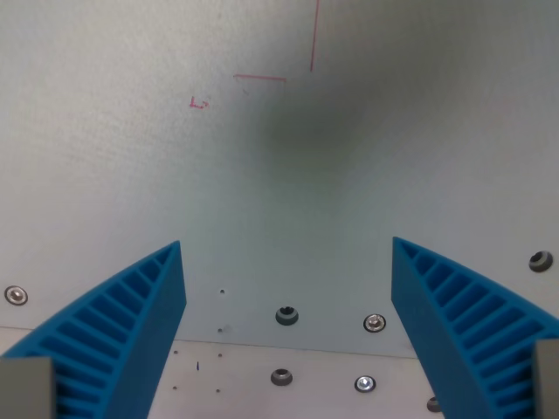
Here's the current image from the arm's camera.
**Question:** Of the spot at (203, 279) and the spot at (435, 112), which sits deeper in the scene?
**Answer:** The spot at (203, 279)

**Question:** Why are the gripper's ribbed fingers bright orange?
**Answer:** The gripper's ribbed fingers are actually blue, not orange.

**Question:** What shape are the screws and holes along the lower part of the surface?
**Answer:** They are round.

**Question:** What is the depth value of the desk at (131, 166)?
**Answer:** 29 centimeters

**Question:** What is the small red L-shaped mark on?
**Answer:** It is on the grey metal surface.

